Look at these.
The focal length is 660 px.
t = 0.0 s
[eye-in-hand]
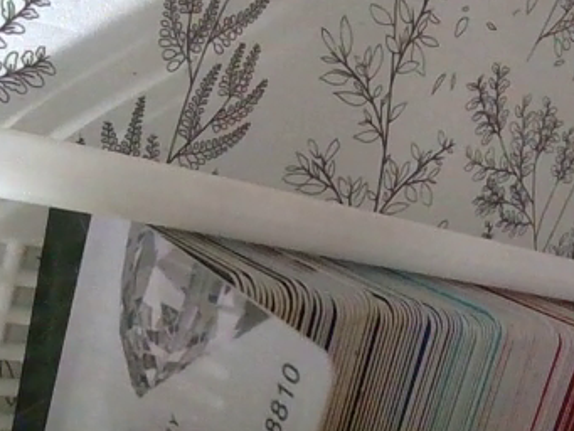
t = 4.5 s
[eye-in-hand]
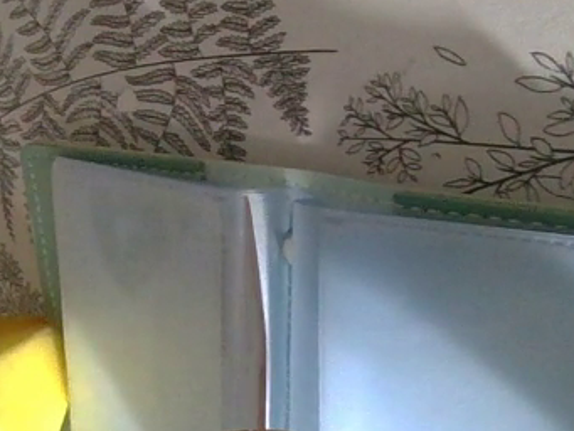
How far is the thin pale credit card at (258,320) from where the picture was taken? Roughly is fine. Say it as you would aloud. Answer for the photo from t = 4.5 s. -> thirteen centimetres
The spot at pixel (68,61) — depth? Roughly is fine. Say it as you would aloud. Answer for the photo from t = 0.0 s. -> eleven centimetres
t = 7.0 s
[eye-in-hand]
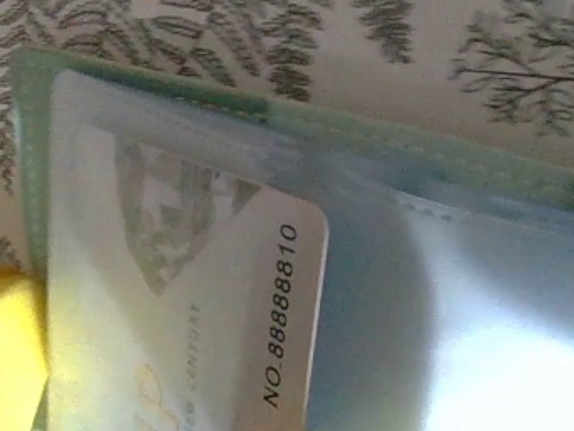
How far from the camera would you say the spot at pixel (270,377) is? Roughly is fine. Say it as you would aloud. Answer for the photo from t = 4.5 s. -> thirteen centimetres
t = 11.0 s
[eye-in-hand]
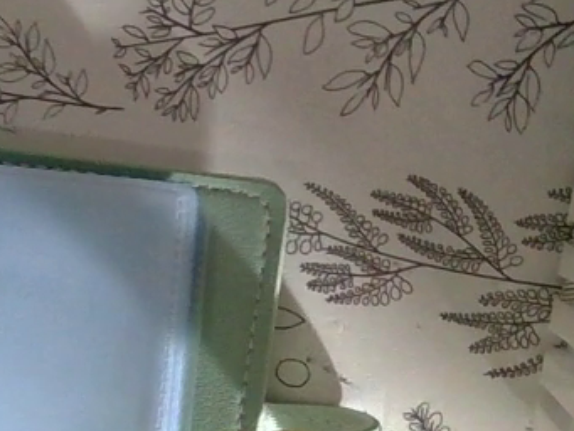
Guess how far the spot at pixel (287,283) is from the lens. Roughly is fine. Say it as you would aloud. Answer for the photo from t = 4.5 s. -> twelve centimetres
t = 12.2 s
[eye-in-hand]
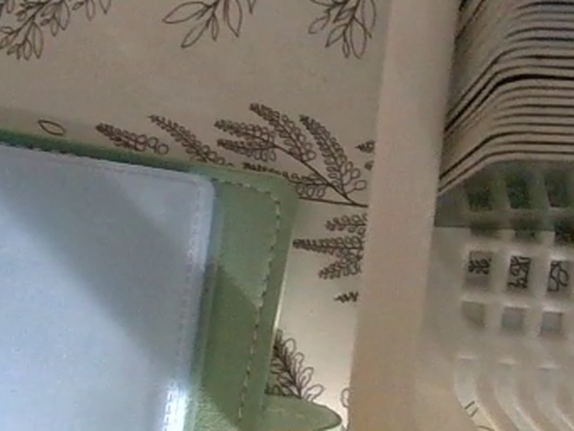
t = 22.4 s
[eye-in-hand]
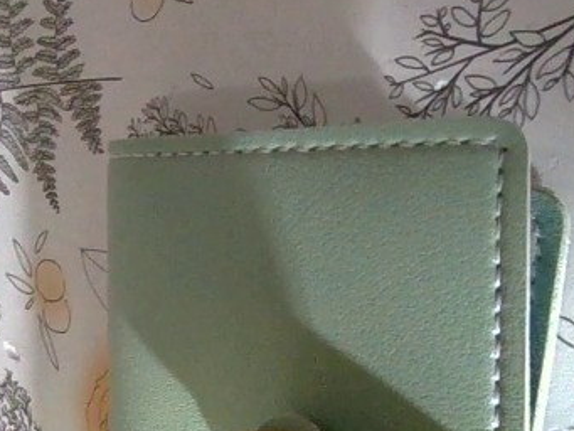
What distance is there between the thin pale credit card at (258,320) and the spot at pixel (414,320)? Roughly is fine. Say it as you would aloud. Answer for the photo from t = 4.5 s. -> three centimetres
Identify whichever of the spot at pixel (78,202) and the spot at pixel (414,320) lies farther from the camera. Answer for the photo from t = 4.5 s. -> the spot at pixel (78,202)
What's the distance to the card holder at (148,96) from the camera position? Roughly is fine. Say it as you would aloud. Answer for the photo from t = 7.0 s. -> eleven centimetres
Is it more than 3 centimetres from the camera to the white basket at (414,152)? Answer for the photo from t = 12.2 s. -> yes
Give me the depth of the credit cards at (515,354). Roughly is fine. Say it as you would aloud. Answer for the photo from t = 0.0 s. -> eleven centimetres
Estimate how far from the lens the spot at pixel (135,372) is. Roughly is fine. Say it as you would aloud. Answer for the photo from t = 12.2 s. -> twelve centimetres
